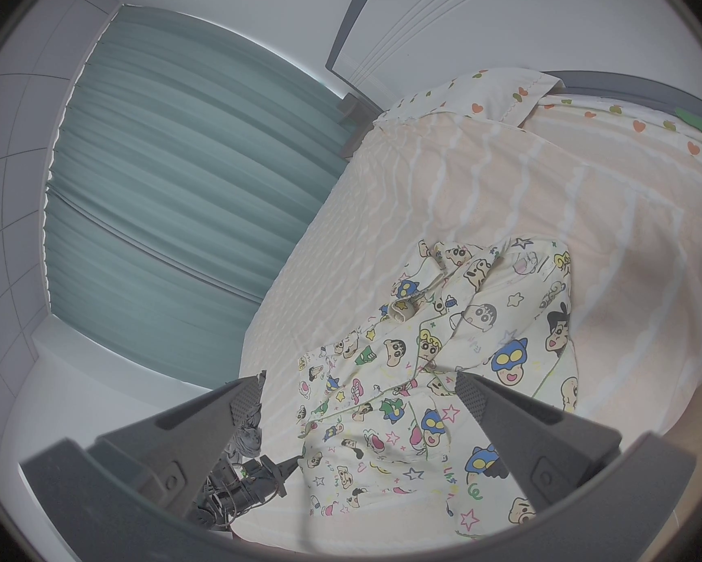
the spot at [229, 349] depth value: 193.3 cm
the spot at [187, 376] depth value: 192.1 cm
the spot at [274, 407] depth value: 67.6 cm
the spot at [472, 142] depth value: 28.8 cm
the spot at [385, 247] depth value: 50.1 cm
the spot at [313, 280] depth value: 84.8 cm
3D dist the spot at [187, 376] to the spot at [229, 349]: 74.1 cm
